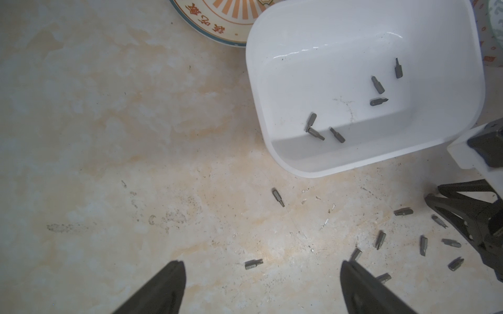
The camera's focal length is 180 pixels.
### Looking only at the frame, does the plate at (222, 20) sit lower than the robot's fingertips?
no

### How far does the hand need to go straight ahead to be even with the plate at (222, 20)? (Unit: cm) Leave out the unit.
21

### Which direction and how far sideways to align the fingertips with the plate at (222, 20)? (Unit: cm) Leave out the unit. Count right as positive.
-4

